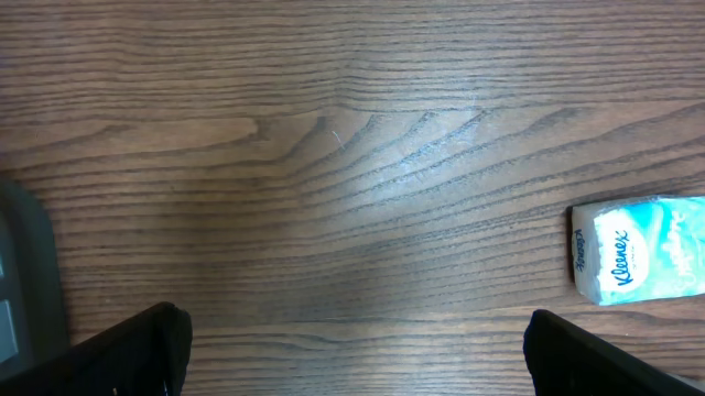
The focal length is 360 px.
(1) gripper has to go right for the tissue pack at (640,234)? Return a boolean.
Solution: true
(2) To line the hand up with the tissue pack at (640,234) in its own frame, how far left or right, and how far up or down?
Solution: right: 15.0 centimetres and down: 2.6 centimetres
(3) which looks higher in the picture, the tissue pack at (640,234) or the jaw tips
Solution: the tissue pack at (640,234)
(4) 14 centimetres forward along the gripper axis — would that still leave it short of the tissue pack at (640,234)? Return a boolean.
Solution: false
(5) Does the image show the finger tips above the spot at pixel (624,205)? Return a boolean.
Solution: false
